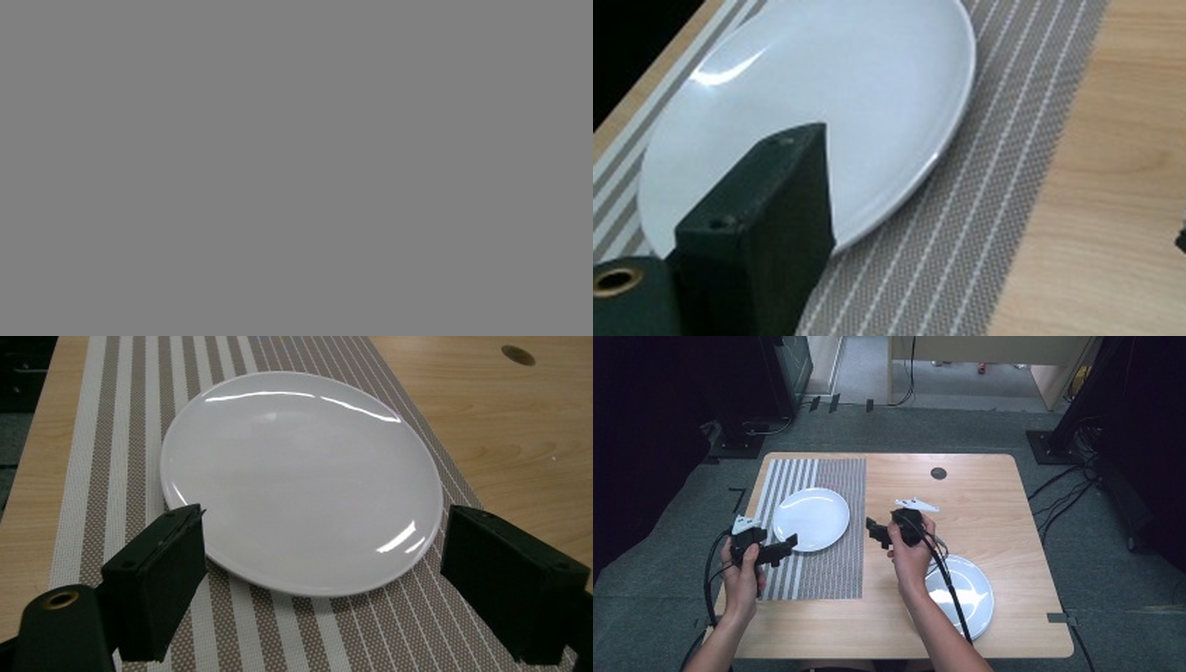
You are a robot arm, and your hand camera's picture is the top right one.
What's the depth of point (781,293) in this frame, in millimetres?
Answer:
81 mm
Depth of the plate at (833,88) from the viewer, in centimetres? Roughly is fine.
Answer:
32 cm
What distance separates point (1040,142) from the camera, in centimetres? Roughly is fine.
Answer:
24 cm
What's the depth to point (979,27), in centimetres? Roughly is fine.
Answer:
30 cm
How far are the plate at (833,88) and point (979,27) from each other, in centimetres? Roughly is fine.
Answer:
9 cm
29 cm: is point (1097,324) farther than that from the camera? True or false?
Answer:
false
